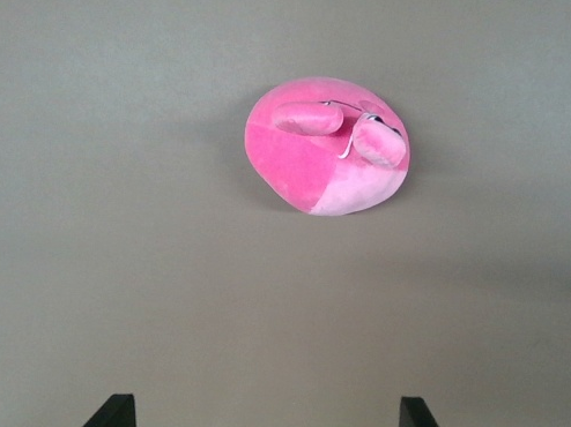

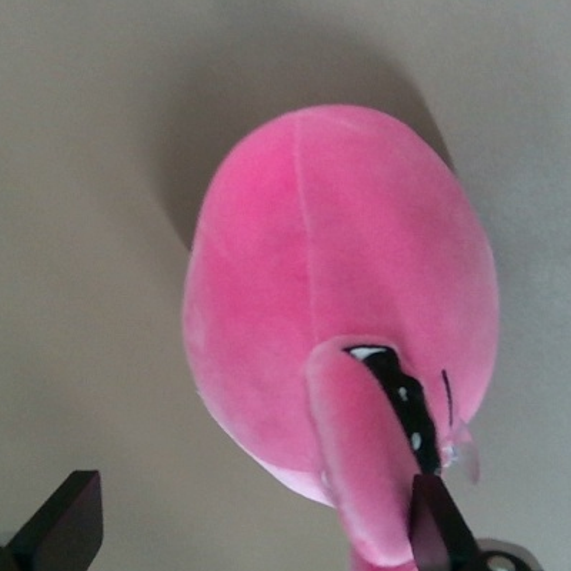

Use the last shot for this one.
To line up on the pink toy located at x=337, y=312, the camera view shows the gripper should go up.
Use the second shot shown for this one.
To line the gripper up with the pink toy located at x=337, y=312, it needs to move 25 mm to the right.
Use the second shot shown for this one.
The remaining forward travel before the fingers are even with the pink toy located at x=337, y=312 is 20 mm.
